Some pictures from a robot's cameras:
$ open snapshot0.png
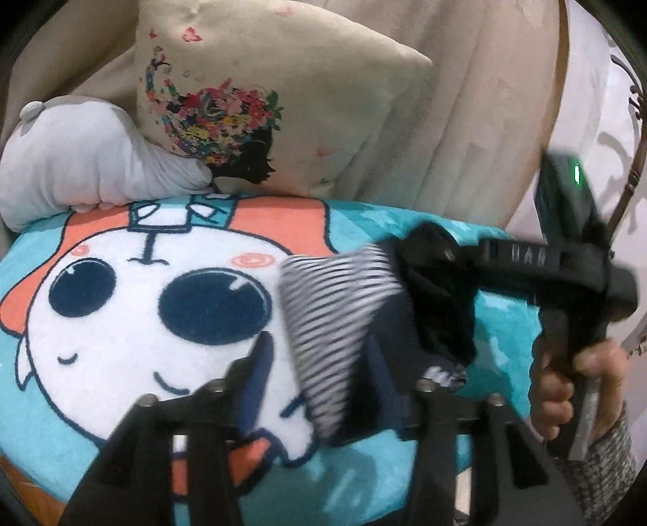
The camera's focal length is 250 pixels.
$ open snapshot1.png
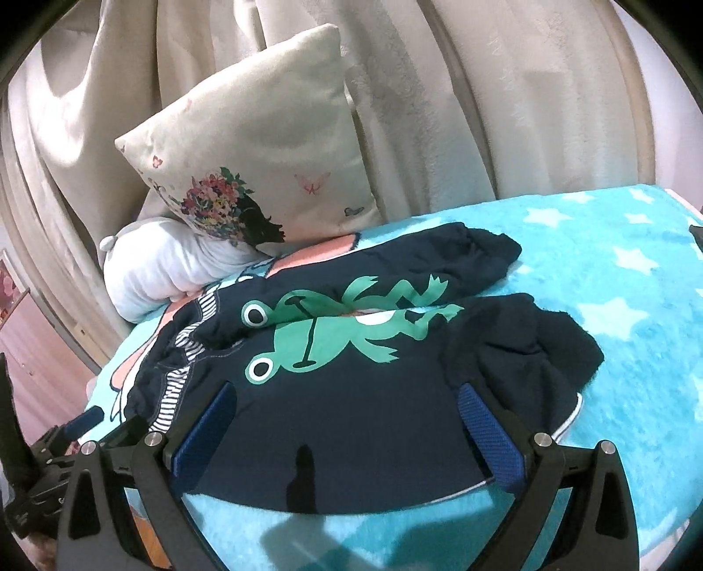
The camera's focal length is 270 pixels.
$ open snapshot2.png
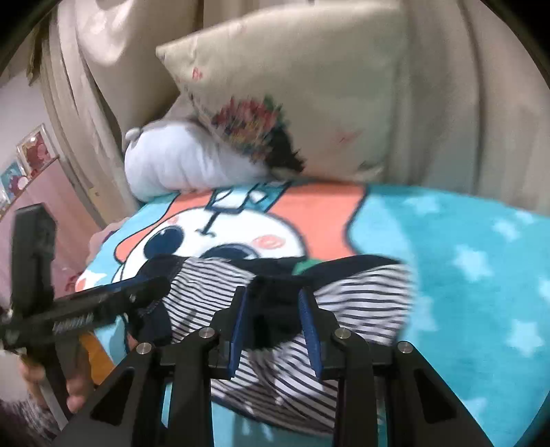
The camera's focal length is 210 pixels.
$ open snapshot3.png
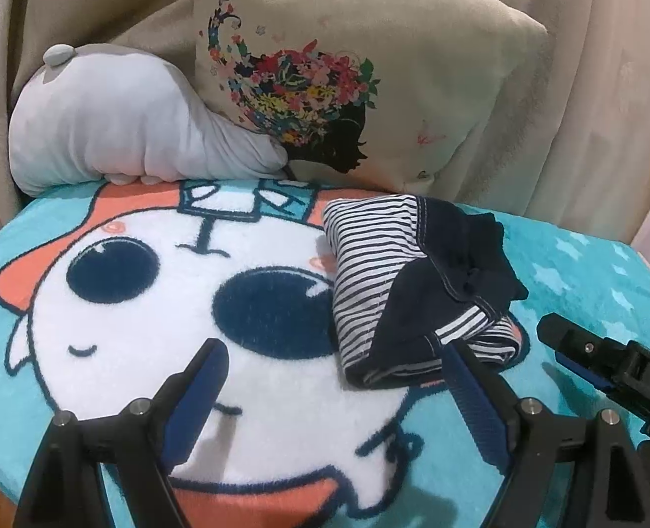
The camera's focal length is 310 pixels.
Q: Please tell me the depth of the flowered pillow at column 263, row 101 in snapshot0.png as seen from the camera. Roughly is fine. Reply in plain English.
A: Looks like 22 cm.
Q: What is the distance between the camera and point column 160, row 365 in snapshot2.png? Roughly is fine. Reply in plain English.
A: About 6 cm.
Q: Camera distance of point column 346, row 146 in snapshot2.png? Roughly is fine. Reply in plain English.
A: Depth: 26 cm.
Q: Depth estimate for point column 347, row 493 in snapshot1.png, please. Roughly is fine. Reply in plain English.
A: Close to 12 cm.
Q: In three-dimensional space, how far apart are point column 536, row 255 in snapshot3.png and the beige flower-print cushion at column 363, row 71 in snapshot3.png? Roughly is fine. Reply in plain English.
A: roughly 30 cm
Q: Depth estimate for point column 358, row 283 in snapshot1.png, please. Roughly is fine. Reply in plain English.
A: Estimated at 23 cm.
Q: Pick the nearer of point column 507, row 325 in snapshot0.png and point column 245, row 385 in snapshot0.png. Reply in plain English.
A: I'd say point column 245, row 385 in snapshot0.png.
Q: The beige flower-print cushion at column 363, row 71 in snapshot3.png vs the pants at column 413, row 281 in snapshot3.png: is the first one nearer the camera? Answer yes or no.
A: No.
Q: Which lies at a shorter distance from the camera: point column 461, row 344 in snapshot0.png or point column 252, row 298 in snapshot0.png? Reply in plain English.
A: The nearer one is point column 461, row 344 in snapshot0.png.
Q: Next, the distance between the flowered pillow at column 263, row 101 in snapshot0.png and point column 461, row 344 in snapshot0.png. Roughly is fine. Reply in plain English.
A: Roughly 30 cm in a straight line.
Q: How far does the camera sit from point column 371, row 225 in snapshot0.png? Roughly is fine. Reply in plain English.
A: The camera is 37 cm from point column 371, row 225 in snapshot0.png.
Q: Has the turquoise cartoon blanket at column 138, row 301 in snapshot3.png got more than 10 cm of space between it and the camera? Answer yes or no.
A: Yes.
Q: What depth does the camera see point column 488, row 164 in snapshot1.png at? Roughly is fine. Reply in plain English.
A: Maybe 30 cm.
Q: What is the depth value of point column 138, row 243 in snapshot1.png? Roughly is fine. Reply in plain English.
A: 38 cm.
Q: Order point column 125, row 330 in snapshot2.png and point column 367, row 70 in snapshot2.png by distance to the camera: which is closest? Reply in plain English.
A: Closer: point column 367, row 70 in snapshot2.png
